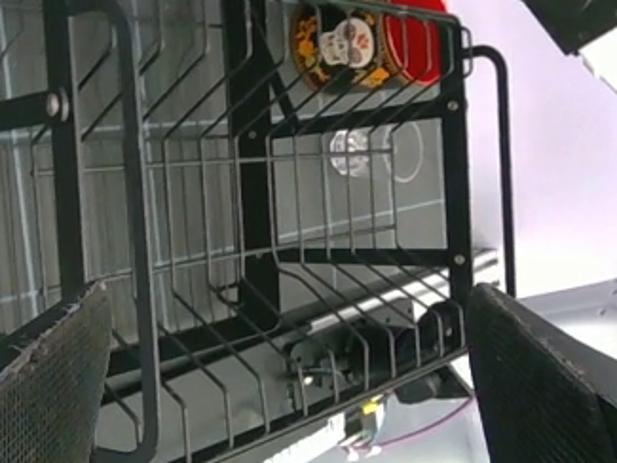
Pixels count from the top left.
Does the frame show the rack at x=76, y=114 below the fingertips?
no
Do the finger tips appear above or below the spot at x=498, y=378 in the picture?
above
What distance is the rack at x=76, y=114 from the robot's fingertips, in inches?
roughly 5.7in
